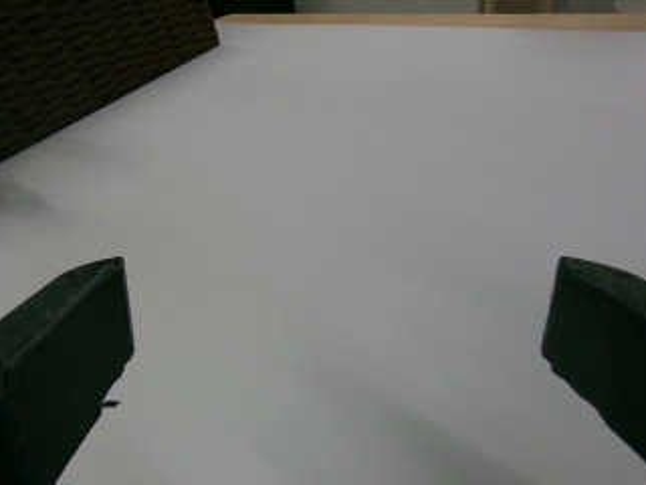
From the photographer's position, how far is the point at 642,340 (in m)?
0.066

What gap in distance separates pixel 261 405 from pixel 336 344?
3.7cm

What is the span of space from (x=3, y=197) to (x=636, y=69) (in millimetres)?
458

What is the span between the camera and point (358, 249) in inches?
8.34

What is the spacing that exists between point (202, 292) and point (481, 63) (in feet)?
0.889

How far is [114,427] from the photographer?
162mm

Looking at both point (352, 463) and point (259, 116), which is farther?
point (259, 116)

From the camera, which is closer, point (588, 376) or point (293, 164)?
point (588, 376)

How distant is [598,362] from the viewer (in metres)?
0.075

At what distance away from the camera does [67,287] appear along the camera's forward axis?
0.226 feet

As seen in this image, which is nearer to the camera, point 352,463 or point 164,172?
point 352,463

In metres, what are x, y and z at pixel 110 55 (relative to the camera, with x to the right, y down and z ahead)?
(-0.214, -0.188, 0.426)

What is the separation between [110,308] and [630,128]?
0.272 metres

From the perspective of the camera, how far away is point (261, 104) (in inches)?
14.29

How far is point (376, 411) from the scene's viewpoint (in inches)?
5.93

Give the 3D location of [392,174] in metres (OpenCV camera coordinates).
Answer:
(0.039, -0.038, 0.252)

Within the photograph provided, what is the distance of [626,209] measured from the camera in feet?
0.654
